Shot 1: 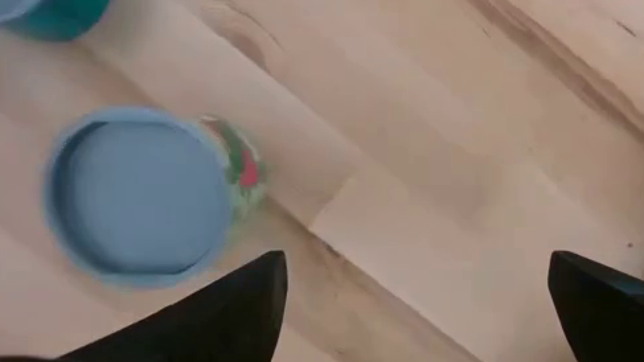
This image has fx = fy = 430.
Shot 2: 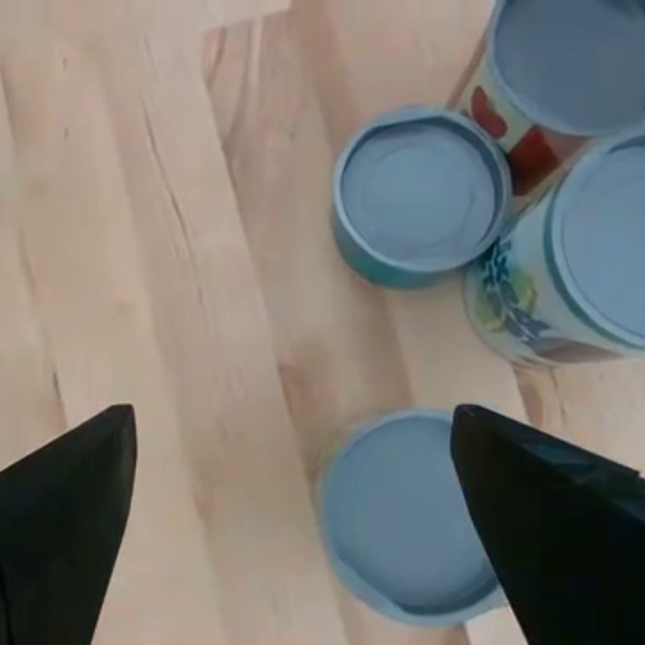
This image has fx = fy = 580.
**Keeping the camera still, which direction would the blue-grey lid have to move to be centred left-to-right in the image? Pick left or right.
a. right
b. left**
b

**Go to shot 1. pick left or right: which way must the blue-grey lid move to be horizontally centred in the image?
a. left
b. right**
b

